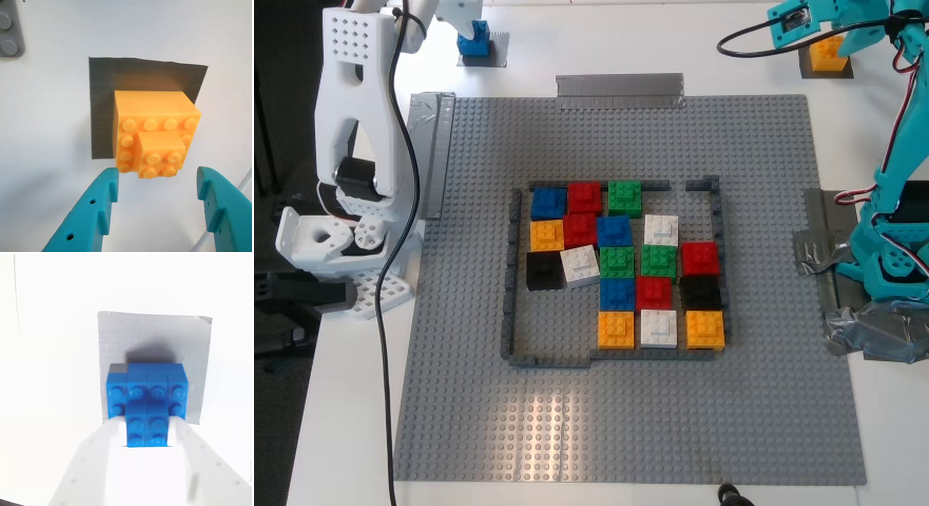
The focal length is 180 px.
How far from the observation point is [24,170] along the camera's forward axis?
9.6cm

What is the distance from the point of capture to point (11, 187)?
0.102 meters

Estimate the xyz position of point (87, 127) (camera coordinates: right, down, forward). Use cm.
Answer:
(-1.7, 0.1, 8.5)

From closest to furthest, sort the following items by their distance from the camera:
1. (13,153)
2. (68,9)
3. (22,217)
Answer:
(68,9)
(13,153)
(22,217)

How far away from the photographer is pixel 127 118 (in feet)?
0.206

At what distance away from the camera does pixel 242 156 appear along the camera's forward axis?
115 millimetres

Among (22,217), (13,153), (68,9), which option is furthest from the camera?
(22,217)

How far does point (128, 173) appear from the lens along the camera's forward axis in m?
0.109

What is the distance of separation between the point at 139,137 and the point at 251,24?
5.9 cm

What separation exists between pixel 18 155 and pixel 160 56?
0.079 meters

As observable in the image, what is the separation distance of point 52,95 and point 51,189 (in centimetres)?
6.2

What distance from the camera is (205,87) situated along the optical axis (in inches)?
3.19

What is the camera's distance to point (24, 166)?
94 mm

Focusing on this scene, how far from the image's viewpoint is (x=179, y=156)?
0.063 m

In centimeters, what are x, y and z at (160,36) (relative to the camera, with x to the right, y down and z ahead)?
(1.3, -3.2, 6.6)

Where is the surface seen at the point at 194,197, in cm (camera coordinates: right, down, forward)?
(5.1, 5.3, 13.7)

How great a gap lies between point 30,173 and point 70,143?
2.9 centimetres

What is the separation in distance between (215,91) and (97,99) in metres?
0.053

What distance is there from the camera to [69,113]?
7.9 cm

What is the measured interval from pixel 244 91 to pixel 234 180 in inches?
2.95

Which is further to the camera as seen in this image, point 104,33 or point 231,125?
point 231,125

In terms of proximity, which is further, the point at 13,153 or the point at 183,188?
the point at 183,188

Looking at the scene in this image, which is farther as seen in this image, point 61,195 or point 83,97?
point 61,195
